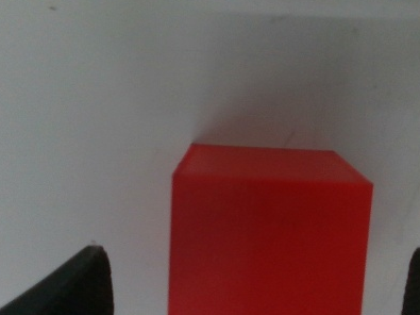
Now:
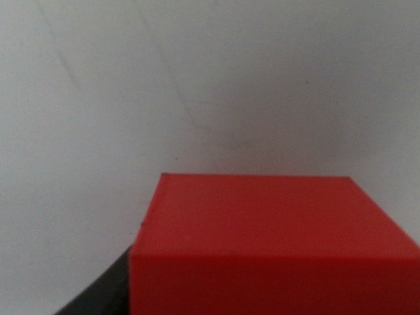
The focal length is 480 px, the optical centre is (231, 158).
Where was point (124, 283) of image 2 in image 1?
on the gripper
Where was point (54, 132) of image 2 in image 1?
out of view
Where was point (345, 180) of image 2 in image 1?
moved
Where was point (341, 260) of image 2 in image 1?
on the gripper
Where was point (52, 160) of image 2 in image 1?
out of view
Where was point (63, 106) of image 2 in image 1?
out of view
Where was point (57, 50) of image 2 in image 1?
out of view
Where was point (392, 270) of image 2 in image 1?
on the gripper
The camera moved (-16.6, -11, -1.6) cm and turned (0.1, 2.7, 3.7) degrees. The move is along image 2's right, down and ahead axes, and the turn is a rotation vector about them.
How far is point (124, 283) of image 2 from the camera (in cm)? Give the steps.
Match in image 1: it moves with the camera, so can't triangulate
Depth ≈ 9.5 cm
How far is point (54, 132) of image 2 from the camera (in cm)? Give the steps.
Match in image 1: out of view, so can't triangulate
Depth ≈ 14.2 cm
